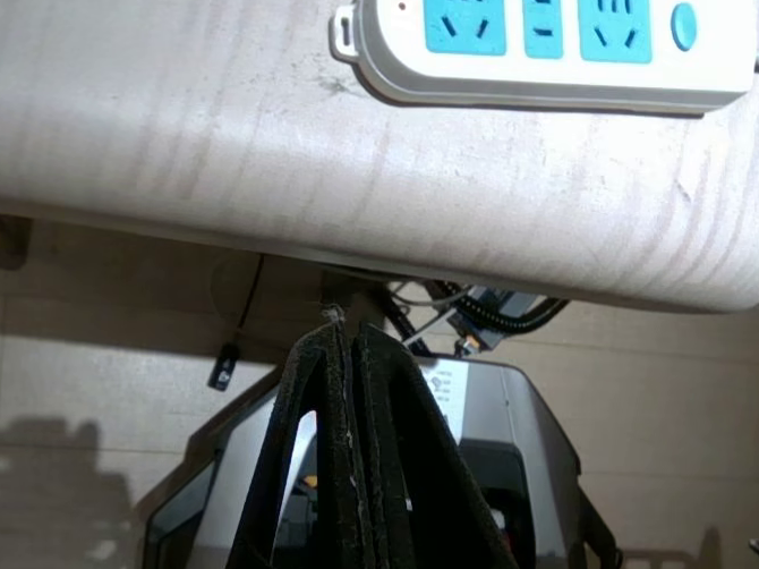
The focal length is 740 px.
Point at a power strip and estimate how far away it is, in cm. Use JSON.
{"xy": [540, 33], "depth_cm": 28.5}
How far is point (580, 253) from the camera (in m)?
0.335
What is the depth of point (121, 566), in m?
1.116
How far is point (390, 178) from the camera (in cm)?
30.8
